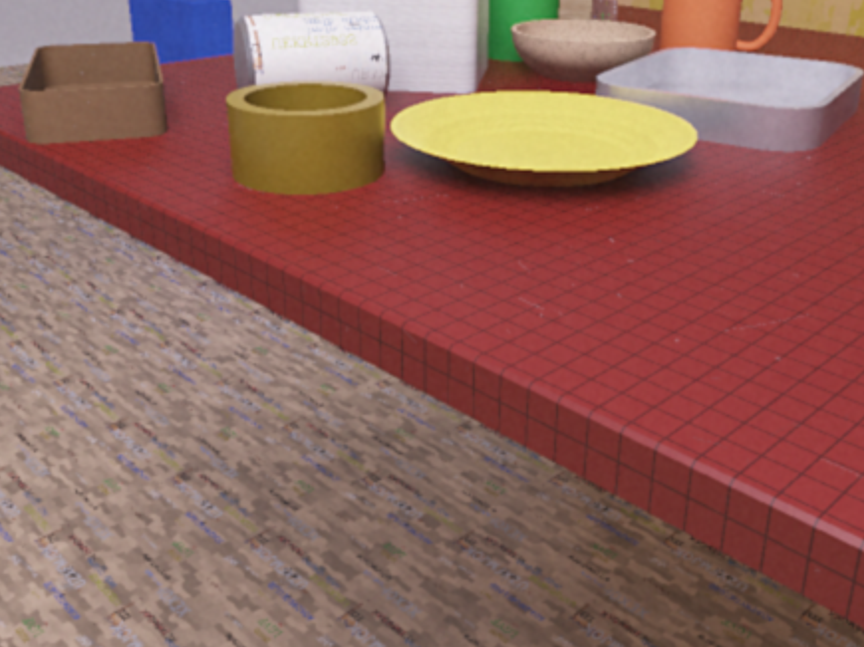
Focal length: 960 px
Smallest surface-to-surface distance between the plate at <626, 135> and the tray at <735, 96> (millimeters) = 10
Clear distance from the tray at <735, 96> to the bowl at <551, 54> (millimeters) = 12
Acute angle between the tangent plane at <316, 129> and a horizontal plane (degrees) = 90
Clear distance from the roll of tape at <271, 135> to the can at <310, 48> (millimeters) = 80
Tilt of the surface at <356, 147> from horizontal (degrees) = 90
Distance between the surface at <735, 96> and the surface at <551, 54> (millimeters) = 164
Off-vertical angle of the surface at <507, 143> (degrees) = 90
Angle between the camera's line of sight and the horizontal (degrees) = 26
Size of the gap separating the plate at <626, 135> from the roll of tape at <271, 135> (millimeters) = 6
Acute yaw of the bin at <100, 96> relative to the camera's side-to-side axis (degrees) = 73
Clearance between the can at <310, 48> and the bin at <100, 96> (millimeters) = 57
